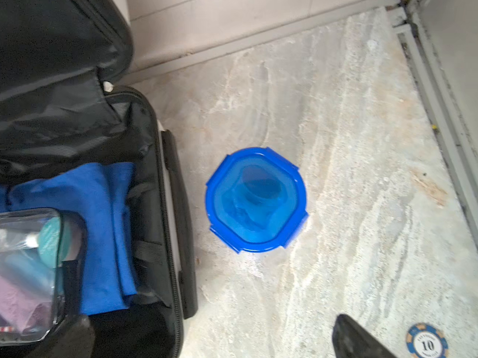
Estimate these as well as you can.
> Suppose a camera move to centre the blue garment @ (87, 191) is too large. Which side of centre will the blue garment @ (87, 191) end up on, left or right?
right
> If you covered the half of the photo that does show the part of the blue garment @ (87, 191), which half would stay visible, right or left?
right
